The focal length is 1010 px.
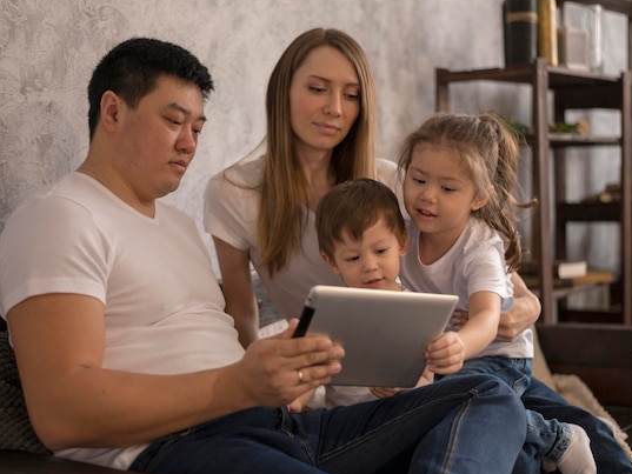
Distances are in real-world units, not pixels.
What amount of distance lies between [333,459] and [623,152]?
9.07 ft

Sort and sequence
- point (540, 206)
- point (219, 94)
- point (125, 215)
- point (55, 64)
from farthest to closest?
point (540, 206), point (219, 94), point (55, 64), point (125, 215)

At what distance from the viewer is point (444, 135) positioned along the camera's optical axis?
7.17 feet

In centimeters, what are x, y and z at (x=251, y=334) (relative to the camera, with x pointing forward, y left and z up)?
(248, 16, -24)

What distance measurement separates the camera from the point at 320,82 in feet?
7.77

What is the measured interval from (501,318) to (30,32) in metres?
1.23

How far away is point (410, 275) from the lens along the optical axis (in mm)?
2302

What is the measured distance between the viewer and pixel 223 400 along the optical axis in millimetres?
1677

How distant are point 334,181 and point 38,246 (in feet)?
3.20

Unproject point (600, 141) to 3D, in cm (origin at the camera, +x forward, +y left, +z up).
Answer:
(423, -119, 40)

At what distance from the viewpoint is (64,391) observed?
1.60 m

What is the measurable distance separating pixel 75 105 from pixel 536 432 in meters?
1.26

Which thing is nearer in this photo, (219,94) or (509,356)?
(509,356)

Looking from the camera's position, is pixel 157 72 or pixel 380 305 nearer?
pixel 380 305

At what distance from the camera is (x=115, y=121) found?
193cm

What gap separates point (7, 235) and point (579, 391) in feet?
5.59

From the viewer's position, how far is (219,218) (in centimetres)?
243

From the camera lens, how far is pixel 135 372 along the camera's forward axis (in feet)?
5.81

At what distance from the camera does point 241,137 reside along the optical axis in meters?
2.89

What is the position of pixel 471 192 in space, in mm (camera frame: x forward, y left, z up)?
(2181, -335, 96)

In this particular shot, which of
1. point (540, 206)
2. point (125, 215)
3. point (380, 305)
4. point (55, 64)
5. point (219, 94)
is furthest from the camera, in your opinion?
point (540, 206)

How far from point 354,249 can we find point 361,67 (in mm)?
549

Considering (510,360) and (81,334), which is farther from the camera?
(510,360)
